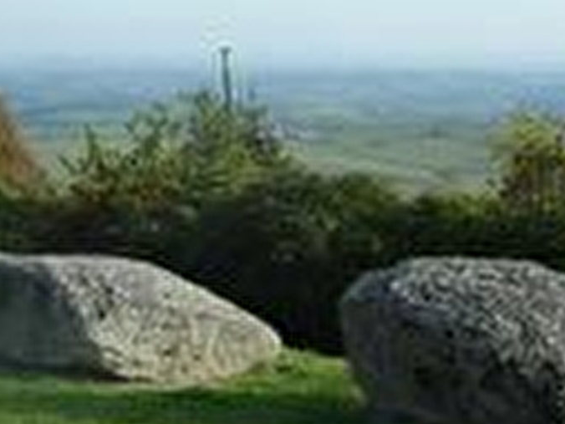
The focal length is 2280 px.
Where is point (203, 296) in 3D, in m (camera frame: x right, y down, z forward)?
(-0.63, 0.67, 18.06)

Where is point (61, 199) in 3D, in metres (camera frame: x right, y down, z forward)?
(-2.38, -0.13, 24.47)

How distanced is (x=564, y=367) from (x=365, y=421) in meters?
1.53

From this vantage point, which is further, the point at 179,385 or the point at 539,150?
the point at 539,150

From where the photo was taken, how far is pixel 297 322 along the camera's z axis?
21241 millimetres

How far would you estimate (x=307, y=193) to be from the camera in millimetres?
21893

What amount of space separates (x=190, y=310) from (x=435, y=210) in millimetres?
4321

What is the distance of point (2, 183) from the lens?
94.5ft

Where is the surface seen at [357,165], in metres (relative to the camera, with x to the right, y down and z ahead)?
(1.93, -1.21, 58.97)

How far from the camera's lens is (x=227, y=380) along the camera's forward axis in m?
17.6

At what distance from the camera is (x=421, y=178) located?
48.2 metres

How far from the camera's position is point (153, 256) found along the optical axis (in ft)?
74.3

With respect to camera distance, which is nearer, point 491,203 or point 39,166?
point 491,203

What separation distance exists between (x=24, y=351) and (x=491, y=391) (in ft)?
13.8

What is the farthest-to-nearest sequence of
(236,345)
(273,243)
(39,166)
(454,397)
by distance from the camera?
(39,166) → (273,243) → (236,345) → (454,397)

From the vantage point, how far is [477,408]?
48.8ft

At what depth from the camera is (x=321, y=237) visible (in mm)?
21063

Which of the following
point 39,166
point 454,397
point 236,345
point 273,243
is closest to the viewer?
point 454,397

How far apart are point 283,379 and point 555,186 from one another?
7.04m

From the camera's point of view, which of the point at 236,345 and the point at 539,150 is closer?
the point at 236,345

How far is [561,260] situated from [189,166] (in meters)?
6.01

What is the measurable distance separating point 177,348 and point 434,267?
2.69m

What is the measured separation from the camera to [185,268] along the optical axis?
72.5 ft
